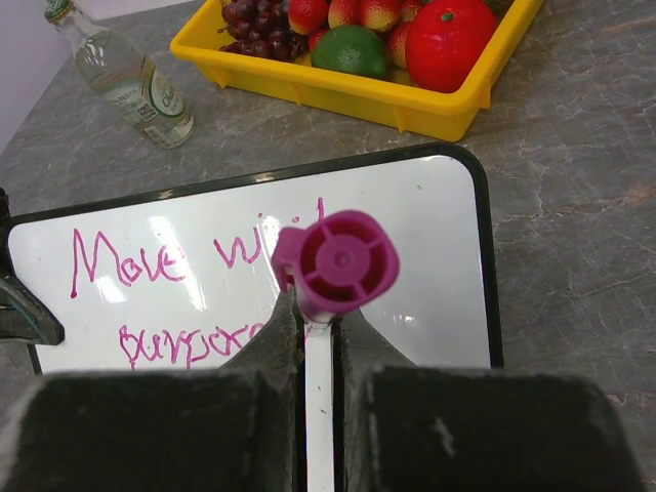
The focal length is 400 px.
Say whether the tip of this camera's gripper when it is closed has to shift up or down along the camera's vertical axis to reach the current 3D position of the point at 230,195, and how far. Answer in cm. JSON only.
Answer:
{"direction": "up", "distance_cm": 4.5}

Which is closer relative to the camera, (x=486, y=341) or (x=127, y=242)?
(x=486, y=341)

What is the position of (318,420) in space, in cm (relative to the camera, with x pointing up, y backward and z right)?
(-9.3, -21.4, -0.4)

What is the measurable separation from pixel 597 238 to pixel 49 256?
363mm

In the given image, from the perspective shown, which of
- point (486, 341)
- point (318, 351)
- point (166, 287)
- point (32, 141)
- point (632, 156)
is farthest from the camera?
point (32, 141)

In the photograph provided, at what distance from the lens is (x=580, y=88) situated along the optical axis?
0.33m

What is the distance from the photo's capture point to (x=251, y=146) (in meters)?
0.43

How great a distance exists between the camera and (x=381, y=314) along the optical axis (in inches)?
7.55

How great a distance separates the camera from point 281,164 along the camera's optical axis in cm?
40.6

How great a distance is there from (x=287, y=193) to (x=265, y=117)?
0.922 feet

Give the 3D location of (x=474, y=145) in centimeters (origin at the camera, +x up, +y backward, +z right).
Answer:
(8.6, -33.8, 12.5)

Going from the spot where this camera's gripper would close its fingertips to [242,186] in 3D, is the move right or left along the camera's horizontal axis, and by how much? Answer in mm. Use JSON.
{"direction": "left", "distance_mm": 40}

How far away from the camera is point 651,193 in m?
0.27

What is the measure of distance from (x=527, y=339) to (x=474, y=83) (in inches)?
7.20

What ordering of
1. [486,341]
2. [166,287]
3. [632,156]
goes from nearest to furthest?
[486,341] → [166,287] → [632,156]

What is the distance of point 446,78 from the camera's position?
1.075 ft

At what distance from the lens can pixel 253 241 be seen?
206 millimetres

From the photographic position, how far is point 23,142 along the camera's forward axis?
24.65 inches

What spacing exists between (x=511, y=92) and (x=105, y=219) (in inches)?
13.24

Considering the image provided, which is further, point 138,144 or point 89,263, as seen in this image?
point 138,144

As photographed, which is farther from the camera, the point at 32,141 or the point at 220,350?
the point at 32,141

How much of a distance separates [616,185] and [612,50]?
135 mm

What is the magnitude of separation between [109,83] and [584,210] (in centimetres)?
44.1

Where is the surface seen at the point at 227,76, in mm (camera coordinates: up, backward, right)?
(198, -464, -115)

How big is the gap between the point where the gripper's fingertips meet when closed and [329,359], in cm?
6.9

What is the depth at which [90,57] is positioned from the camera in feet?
1.26

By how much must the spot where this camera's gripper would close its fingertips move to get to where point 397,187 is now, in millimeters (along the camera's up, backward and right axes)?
(45, -29, 34)
